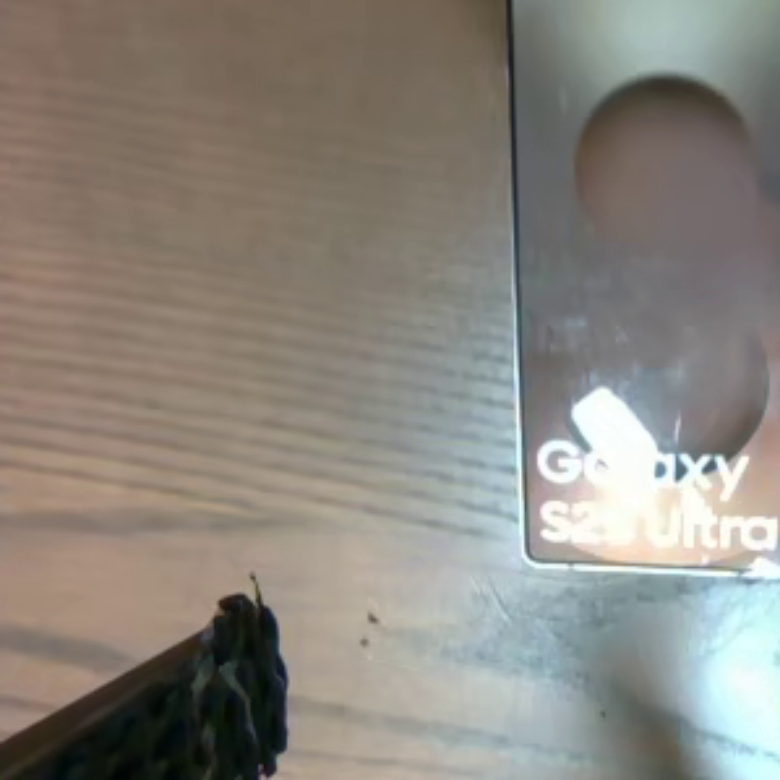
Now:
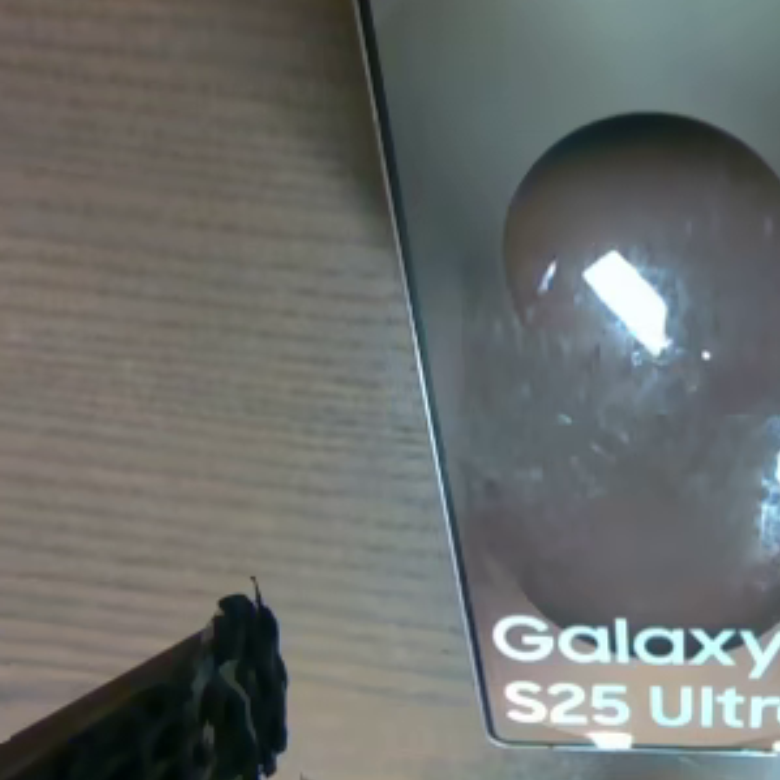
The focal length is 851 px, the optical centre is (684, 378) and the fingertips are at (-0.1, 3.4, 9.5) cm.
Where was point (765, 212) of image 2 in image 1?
[733, 141]
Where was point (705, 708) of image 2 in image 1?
[688, 528]
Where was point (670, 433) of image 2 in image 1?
[671, 293]
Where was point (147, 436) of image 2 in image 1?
[313, 300]
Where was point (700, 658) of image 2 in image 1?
[685, 481]
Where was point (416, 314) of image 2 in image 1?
[517, 203]
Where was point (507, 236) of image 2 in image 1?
[577, 159]
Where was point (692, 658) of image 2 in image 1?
[680, 481]
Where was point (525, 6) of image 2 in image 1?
[601, 14]
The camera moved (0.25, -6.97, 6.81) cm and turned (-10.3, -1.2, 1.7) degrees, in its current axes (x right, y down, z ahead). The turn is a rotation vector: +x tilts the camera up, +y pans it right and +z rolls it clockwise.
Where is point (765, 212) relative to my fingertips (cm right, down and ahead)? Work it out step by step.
Match in image 1: (733, 141)
Lens distortion: small
With the camera's turn undone = (733, 141) rotated by (10.3, 1.2, -1.7) degrees = (745, -37)
Shift in y = -37 - 212 = -249 px
Pixels from centre = -37 - 378 = -415 px
Depth = (focal length * move down - pixels from centre * move ahead) / shift = (851 * (-6.97) - (-415) * 6.81) / (-249) = (-5931.47 - (-2826.15)) / (-249) = -3105.32 / (-249) = 12.5 cm
Right of the camera = (x - centre x) * depth / focal length = (765 - 684) * 12.5 / 851 = 1.2 cm
Down from the camera = (y - centre y) * depth / focal length = (212 - 378) * 12.5 / 851 = -2.4 cm
From the fingertips = (right, down, depth) - fingertips = (1.2, -2.4, 12.5) - (-0.1, 3.4, 9.5) = (1.3, -5.8, 3.0) cm
Between the fingers? no
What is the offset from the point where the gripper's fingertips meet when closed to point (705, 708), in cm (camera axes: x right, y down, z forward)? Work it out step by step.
Match in image 1: (688, 528)
Lens distortion: small
With the camera's turn undone = (688, 528) rotated by (10.3, 1.2, -1.7) degrees = (708, 373)
Shift in y = 373 - 708 = -335 px
Pixels from centre = 373 - 378 = -5 px
Depth = (focal length * move down - pixels from centre * move ahead) / shift = (851 * (-6.97) - (-5) * 6.81) / (-335) = (-5931.47 - (-34.05)) / (-335) = -5897.42 / (-335) = 17.6 cm
Right of the camera = (x - centre x) * depth / focal length = (705 - 684) * 17.6 / 851 = 0.4 cm
Down from the camera = (y - centre y) * depth / focal length = (708 - 378) * 17.6 / 851 = 6.8 cm
From the fingertips = (right, down, depth) - fingertips = (0.4, 6.8, 17.6) - (-0.1, 3.4, 9.5) = (0.5, 3.4, 8.1) cm
Between the fingers? no
